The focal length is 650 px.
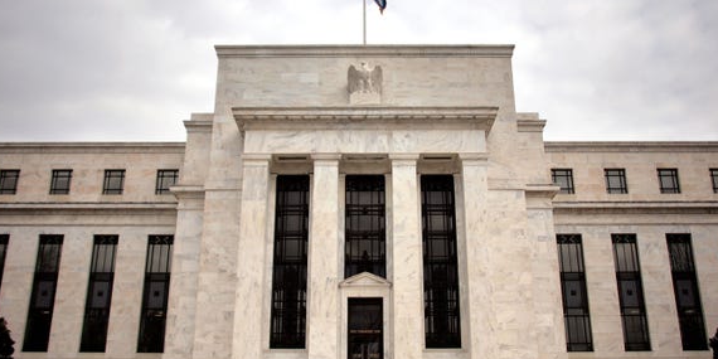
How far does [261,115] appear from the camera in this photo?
33741 mm

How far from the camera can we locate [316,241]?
32.6 meters

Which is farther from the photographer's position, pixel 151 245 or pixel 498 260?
pixel 151 245

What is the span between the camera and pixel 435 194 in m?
35.2

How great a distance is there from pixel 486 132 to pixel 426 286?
28.6ft

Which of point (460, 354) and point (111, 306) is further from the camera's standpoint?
point (111, 306)

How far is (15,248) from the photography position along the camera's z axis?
40022 mm

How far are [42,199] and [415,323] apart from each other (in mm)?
25296

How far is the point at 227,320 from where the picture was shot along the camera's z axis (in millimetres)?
32921

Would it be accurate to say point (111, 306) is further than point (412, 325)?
Yes

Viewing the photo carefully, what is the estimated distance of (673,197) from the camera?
133ft

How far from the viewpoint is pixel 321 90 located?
3700 centimetres

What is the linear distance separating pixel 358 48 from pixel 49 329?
24.5 meters

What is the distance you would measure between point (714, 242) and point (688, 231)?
1.69 metres

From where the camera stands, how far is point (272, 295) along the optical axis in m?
33.5

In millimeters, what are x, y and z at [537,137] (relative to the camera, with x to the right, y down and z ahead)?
(10253, -2392, 37356)

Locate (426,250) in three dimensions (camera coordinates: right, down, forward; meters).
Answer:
(3.54, 3.70, 34.26)

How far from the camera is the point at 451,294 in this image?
33.5 meters

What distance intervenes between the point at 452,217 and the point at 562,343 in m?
8.72

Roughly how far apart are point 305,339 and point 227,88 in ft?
48.4

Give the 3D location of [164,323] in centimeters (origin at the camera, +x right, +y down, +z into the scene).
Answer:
(-1137, 839, 3837)
